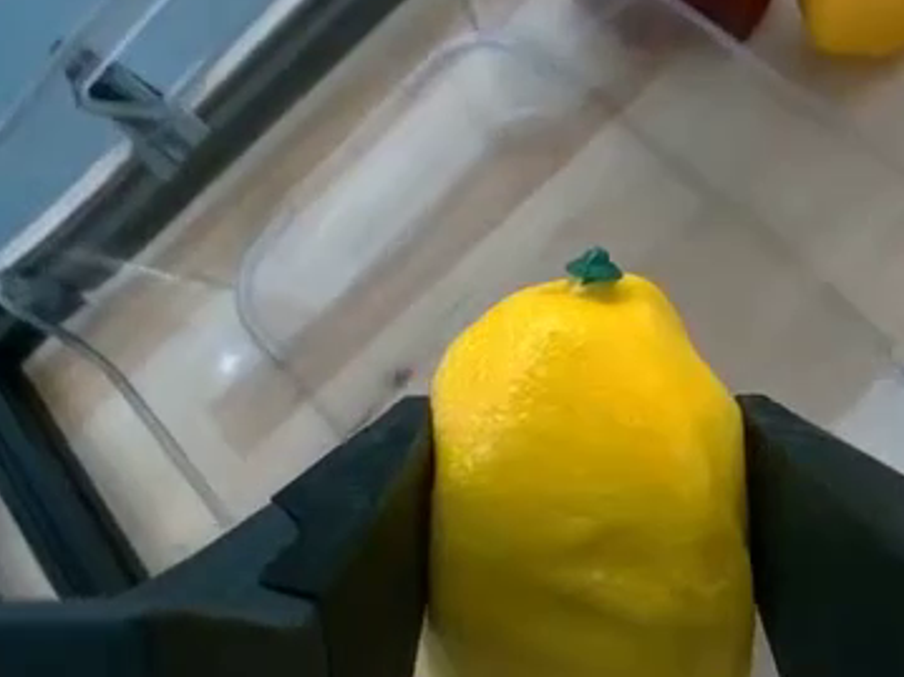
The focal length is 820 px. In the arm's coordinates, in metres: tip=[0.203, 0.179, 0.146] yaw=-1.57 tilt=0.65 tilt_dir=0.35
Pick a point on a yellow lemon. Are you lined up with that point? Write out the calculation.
Yellow lemon: at (590, 507)
Spot straight below the gripper: (589, 441)
Gap right in the picture ≈ 0.004 m
Gap up in the picture ≈ -0.009 m
Picture right, in the arm's axes = (cos(yaw), sin(yaw)) = (cos(-1.57), sin(-1.57)) = (0.001, -1.000)
Picture up, in the arm's axes = (-sin(yaw), cos(yaw)) = (1.000, 0.001)
Move = gap right · picture right + gap up · picture up = 0.004 · (0.001, -1.000) + (-0.009) · (1.000, 0.001) = (-0.009, -0.004) m
Goal = tip + move = (0.203, 0.179) + (-0.009, -0.004) = (0.194, 0.175) m
Length of the move = √((-0.009)² + (-0.004)²) = 0.010 m
Lined up (within 0.02 m)? 0.010 < 0.02, so yes
